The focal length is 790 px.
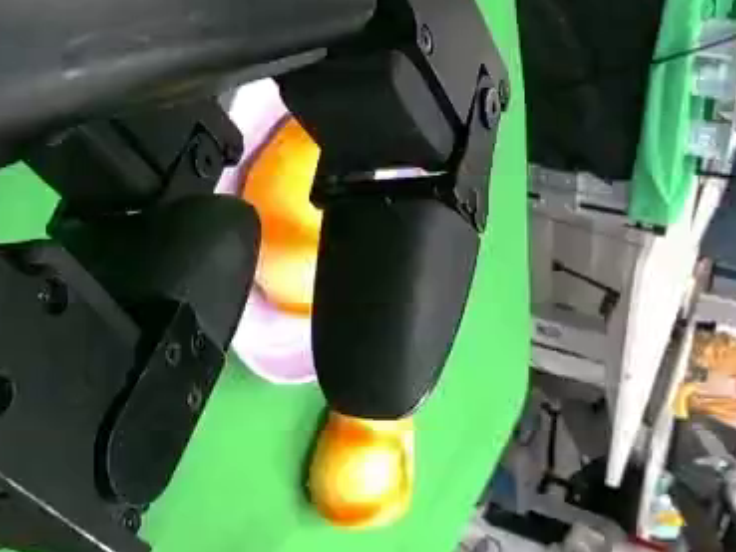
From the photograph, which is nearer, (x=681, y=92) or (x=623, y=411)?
(x=681, y=92)

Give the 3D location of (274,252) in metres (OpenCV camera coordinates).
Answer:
(-0.042, -0.011, 0.356)

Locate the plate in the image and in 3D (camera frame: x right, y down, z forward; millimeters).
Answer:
(268,353), at (-49, 38, 395)

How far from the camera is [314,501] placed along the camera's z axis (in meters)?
0.483

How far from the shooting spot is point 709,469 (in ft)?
8.693

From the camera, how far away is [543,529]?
317.3 cm

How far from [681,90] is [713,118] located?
0.444ft

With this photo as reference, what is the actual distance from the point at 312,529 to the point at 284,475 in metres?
0.062

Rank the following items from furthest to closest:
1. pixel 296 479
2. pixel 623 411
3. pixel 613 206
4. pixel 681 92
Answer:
pixel 623 411
pixel 613 206
pixel 681 92
pixel 296 479

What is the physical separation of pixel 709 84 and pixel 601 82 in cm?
13.6

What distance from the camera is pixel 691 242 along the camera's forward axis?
1584mm

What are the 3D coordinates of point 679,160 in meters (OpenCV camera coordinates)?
(0.421, -0.158, 1.045)

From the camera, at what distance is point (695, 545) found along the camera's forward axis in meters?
2.791

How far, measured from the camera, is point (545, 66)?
1051 mm

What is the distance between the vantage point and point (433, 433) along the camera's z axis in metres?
0.658

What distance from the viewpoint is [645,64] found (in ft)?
3.201

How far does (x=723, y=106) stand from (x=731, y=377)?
6.403ft

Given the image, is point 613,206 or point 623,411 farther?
point 623,411
